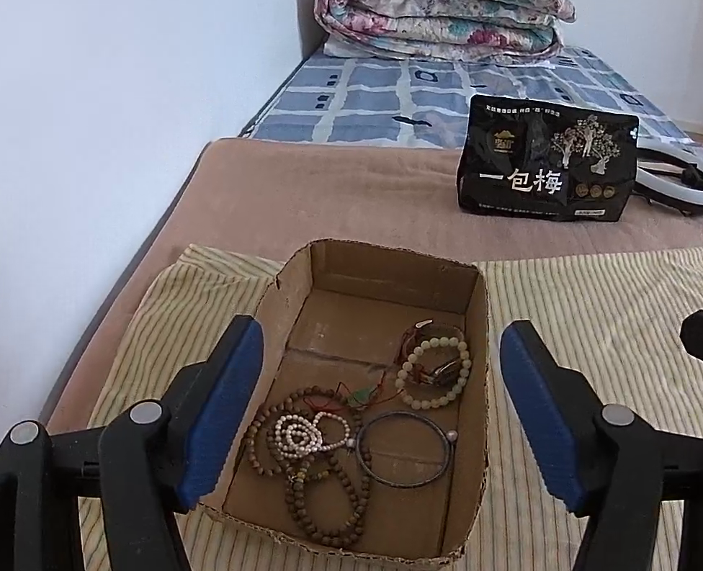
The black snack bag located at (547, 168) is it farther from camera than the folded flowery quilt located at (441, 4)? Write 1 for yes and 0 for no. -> 0
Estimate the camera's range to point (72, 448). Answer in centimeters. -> around 7.4 cm
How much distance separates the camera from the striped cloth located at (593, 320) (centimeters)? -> around 40.8 cm
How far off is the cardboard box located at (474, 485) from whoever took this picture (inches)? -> around 10.0 in
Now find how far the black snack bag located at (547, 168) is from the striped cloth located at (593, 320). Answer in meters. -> around 0.206 m
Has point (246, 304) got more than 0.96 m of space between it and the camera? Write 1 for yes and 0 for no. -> 0
